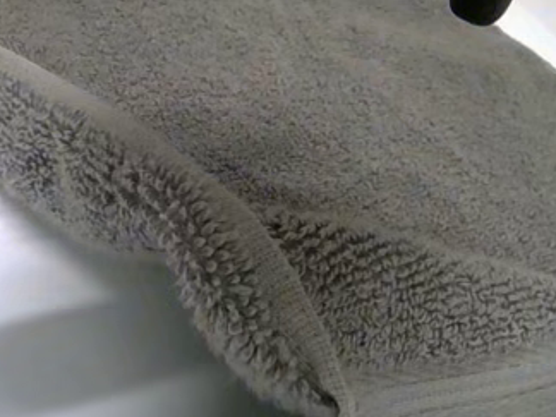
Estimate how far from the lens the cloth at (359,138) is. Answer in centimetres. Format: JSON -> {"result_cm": 28.5}
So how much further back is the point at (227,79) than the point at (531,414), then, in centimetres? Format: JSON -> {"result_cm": 5.2}
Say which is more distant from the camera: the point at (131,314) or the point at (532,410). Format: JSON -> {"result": "point at (532,410)"}
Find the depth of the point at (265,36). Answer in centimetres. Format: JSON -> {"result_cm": 30.4}
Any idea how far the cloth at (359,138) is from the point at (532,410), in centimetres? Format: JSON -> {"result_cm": 12.2}
